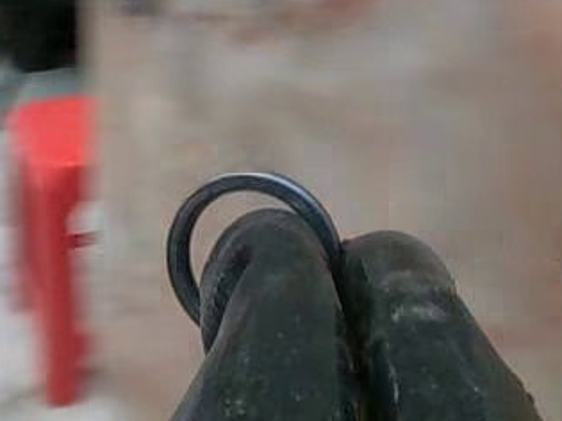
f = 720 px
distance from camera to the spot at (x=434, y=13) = 26.4 cm.
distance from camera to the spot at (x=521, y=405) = 6.3 cm.
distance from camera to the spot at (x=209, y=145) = 47.9 cm.
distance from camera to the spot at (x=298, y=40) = 35.5 cm.
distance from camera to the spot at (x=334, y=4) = 32.2 cm.
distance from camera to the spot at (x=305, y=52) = 35.0 cm.
